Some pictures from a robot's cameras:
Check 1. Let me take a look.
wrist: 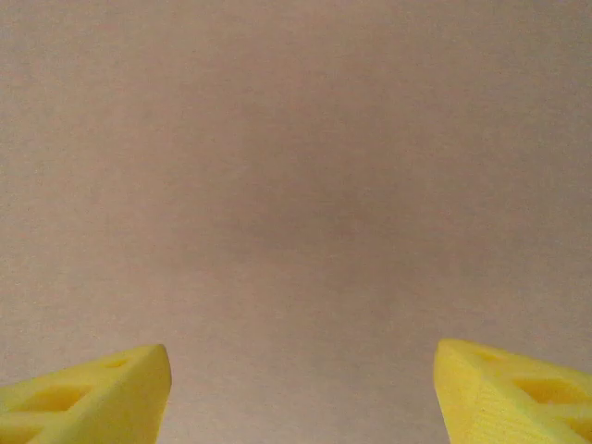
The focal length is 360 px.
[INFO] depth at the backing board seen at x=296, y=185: 0.151 m
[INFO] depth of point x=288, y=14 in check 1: 0.153 m
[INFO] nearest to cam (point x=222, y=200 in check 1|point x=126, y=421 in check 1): point x=126, y=421 in check 1
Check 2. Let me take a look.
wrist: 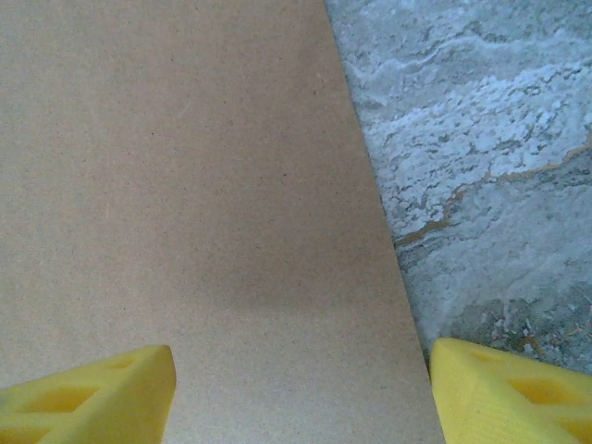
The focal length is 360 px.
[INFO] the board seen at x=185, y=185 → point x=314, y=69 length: 0.051 m
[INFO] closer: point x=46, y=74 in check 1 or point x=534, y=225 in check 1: point x=534, y=225 in check 1
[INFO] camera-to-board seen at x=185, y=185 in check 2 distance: 0.111 m
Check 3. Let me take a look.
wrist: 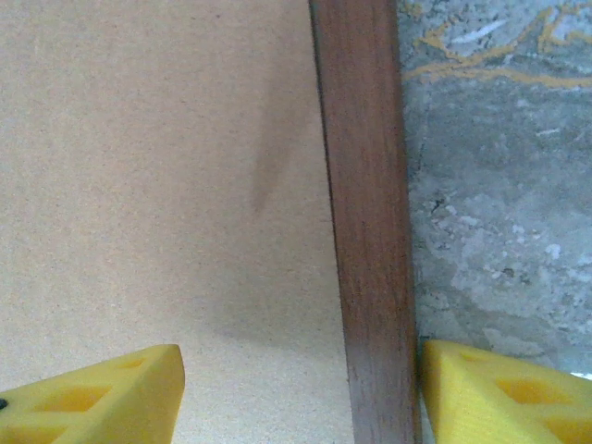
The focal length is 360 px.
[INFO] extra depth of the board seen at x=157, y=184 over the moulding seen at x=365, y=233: 0.028 m
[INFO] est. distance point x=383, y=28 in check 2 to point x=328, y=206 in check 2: 0.046 m
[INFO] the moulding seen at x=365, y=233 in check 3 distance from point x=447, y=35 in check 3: 0.048 m
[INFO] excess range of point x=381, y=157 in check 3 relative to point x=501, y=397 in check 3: 0.022 m
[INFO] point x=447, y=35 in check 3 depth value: 0.080 m
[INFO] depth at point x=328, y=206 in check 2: 0.098 m
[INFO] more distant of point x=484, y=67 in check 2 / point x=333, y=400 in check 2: point x=333, y=400 in check 2
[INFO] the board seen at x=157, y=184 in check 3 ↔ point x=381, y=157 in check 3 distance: 0.073 m
